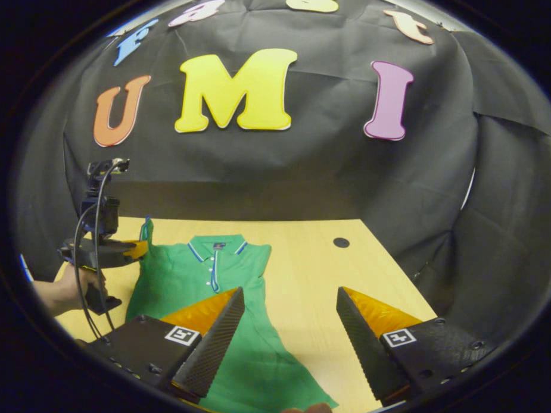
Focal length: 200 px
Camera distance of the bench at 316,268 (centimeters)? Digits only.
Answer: 45.7
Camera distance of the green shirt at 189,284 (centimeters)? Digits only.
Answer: 36.7
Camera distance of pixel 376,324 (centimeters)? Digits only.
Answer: 7.6
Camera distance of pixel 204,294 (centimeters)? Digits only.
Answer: 35.2
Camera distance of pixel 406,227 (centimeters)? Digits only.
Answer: 60.8
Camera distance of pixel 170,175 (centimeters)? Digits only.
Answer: 53.6
